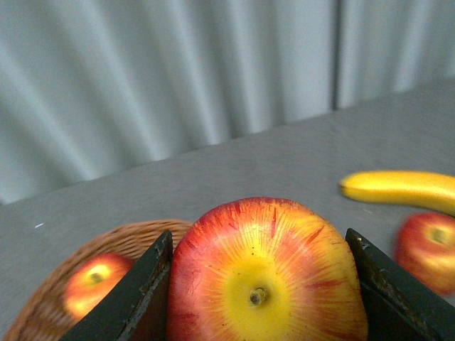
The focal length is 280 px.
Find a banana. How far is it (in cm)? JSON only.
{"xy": [427, 190], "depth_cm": 32.8}
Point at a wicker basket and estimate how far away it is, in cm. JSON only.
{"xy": [43, 320], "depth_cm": 28.2}
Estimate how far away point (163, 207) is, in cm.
44.0
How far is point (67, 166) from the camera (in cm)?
54.0
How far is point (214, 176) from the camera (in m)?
0.47
